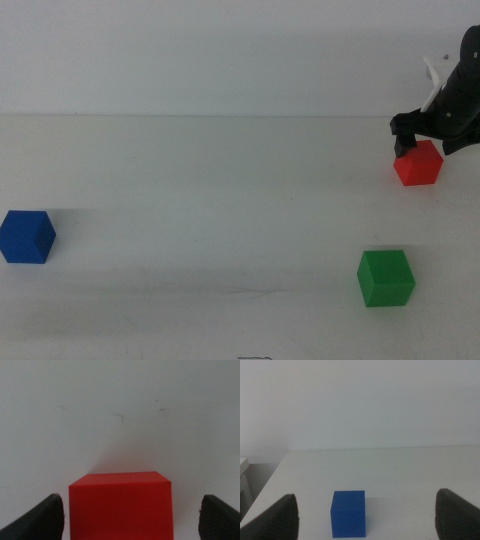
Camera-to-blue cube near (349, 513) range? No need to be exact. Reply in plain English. 320mm from the camera.
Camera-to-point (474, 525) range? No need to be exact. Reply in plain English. 81mm from the camera.
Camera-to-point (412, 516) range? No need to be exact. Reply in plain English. 388mm from the camera.
